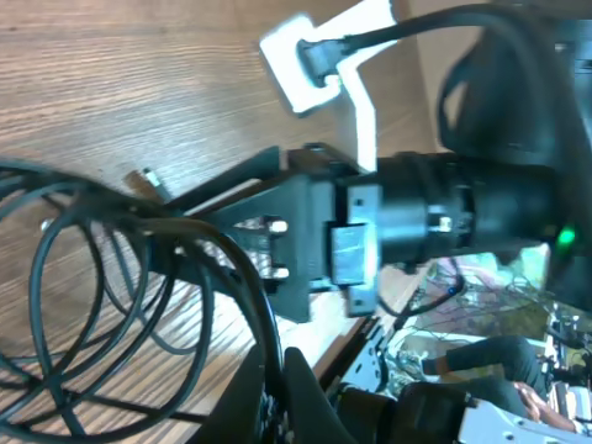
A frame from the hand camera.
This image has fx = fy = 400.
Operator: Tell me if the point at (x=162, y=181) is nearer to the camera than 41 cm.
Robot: Yes
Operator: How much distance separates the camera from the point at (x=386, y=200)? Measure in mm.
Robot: Approx. 185 mm
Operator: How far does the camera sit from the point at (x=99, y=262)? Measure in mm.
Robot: Approx. 262 mm
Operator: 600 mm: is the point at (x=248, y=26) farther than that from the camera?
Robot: No
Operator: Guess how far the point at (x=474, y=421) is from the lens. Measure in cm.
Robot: Approx. 35.3 cm
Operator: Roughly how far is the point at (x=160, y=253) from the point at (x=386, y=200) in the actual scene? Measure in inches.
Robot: Approx. 4.1 in
